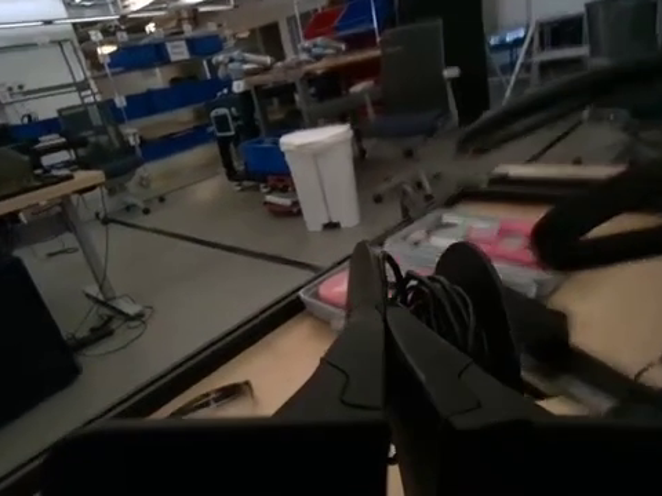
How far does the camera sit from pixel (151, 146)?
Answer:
The camera is 493.0 centimeters from pixel (151, 146).
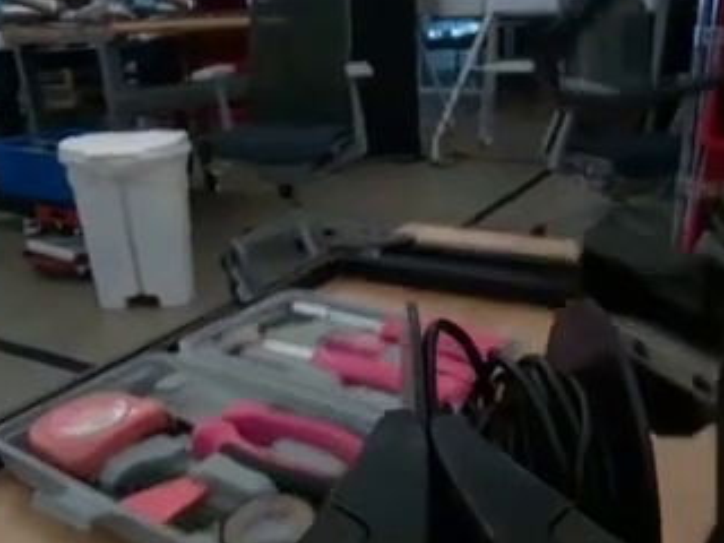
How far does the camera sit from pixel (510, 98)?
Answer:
The camera is 494.7 centimeters from pixel (510, 98).
